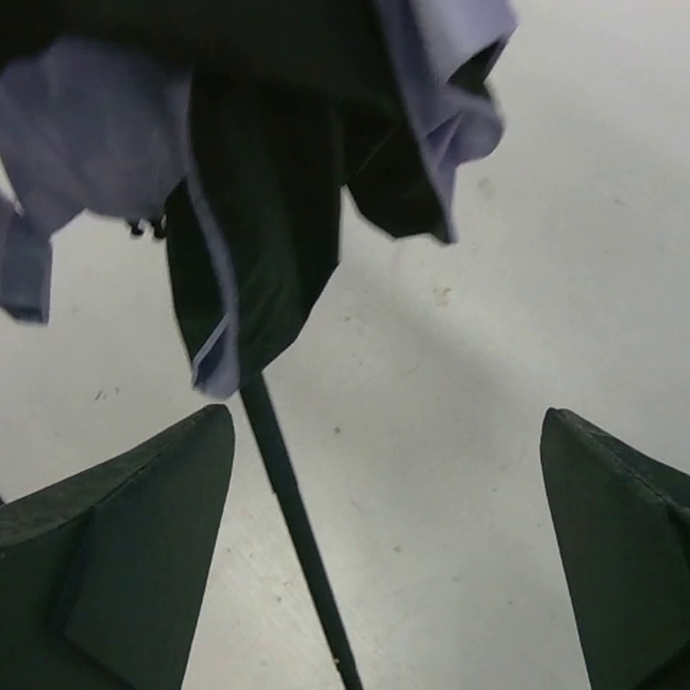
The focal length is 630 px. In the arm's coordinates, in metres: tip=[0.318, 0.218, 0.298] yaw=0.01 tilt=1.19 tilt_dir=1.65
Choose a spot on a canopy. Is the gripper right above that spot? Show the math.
Canopy: at (253, 216)
Going straight down, the gripper lands at: (467, 502)
Gap right in the picture ≈ -0.016 m
Gap up in the picture ≈ 0.029 m
Picture right, in the arm's axes = (cos(yaw), sin(yaw)) = (cos(0.01), sin(0.01)) = (1.000, 0.010)
Picture up, in the arm's axes = (-sin(yaw), cos(yaw)) = (-0.010, 1.000)
Move = gap right · picture right + gap up · picture up = -0.016 · (1.000, 0.010) + 0.029 · (-0.010, 1.000) = (-0.016, 0.029) m
New position = tip + move = (0.318, 0.218) + (-0.016, 0.029) = (0.302, 0.247) m
Length of the move = √((-0.016)² + 0.029²) = 0.033 m
Lined up (within 0.02 m)? 0.033 ≥ 0.02, so no
